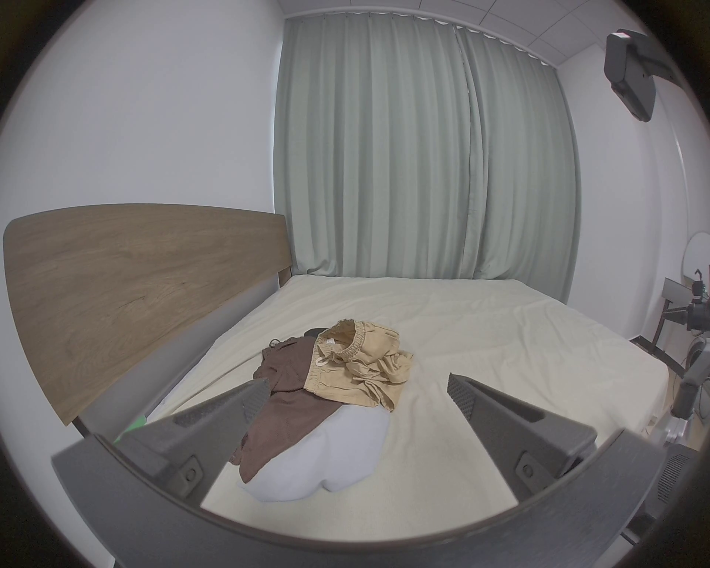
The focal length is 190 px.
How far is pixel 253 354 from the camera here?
20.87 inches

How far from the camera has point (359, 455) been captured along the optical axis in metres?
0.261

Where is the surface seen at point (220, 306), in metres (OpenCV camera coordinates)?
(-0.527, 0.084, 0.658)

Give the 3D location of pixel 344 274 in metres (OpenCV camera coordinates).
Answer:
(-0.086, -0.082, 1.501)

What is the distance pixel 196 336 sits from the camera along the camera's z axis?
0.564 m

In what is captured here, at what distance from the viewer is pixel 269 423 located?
11.13 inches

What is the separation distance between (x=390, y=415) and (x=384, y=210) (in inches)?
51.09

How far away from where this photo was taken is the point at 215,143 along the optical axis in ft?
2.054

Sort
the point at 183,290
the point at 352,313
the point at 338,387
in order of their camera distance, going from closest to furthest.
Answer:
the point at 338,387 < the point at 183,290 < the point at 352,313

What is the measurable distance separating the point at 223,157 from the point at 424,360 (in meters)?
1.204

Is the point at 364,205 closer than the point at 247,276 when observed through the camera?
No

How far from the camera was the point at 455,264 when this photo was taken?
1479mm

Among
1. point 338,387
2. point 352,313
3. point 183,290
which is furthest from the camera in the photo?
point 352,313

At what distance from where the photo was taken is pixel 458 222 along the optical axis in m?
1.368

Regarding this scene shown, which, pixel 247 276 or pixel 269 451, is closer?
pixel 269 451

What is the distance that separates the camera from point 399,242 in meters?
1.423

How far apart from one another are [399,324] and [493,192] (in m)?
1.370

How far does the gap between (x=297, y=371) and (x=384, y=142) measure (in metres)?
1.502

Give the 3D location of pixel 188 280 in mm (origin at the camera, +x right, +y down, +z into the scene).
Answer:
(-540, -15, 500)

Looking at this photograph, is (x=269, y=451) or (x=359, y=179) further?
(x=359, y=179)

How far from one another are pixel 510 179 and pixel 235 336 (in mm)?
2072

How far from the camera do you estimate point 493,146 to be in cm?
111.3

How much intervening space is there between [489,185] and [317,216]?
1.391 m
